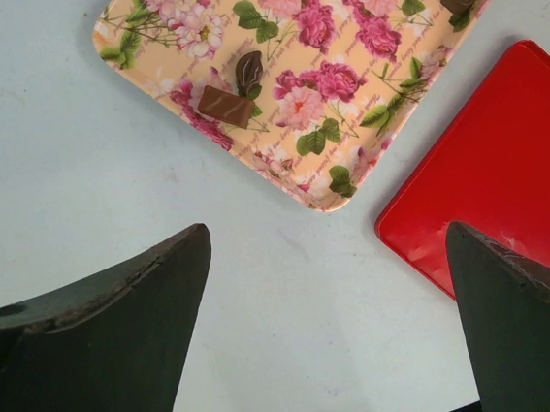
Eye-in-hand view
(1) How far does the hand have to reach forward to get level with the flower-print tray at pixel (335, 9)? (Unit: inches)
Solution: 8.6 in.
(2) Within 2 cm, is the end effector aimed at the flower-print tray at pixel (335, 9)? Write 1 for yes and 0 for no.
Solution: 0
